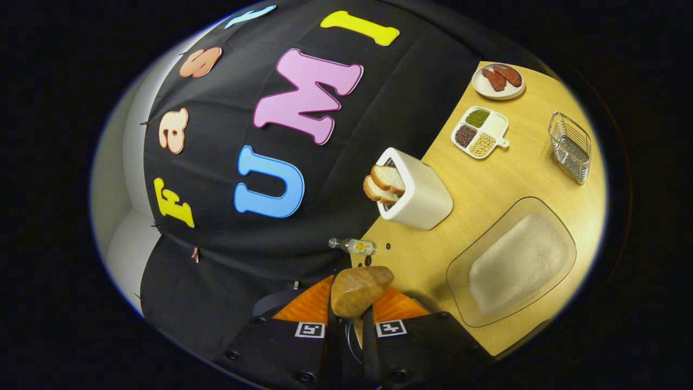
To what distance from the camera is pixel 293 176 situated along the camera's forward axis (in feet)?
1.998

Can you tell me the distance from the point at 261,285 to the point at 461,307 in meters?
0.957

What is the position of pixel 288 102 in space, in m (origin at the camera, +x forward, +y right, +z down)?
(0.461, -0.195, -0.361)

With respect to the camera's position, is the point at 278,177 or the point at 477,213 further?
the point at 278,177

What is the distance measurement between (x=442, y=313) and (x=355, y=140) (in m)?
0.592

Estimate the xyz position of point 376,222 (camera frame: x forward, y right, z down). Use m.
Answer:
(0.733, 0.123, 0.112)

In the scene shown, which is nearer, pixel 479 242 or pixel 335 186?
pixel 479 242

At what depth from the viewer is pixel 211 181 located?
0.562m

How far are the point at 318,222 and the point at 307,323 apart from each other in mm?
696

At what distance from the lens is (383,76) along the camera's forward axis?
0.440 metres

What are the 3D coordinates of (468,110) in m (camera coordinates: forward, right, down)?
(0.360, 0.366, -0.307)

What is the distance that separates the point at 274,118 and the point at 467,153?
1.962 feet

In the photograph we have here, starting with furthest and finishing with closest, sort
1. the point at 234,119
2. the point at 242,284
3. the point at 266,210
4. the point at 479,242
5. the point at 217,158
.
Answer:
1. the point at 242,284
2. the point at 266,210
3. the point at 217,158
4. the point at 234,119
5. the point at 479,242

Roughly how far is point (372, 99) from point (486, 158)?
41.3 centimetres

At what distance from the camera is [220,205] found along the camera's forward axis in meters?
0.606

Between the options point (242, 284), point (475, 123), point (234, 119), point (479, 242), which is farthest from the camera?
point (242, 284)

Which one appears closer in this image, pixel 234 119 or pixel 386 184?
pixel 386 184

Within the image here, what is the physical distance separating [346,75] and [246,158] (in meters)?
0.480

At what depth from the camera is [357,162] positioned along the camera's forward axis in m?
0.616

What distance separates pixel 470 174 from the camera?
356 millimetres

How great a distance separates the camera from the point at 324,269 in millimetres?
869

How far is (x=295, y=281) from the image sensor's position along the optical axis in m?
0.835

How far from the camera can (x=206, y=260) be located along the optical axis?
63.9 centimetres
